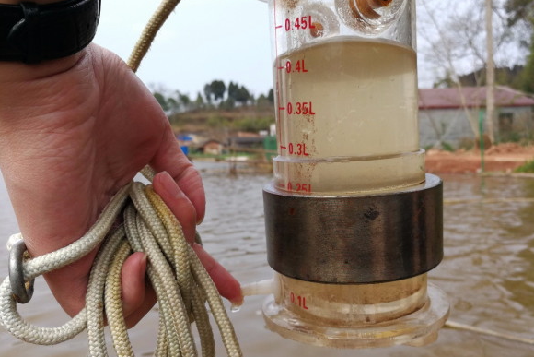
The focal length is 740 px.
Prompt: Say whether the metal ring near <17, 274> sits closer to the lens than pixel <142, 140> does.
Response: yes

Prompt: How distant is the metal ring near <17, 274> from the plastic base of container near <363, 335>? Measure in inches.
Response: 5.8 inches

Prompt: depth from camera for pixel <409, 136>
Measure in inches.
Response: 13.4 inches

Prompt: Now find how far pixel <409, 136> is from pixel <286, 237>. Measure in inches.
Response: 2.9 inches

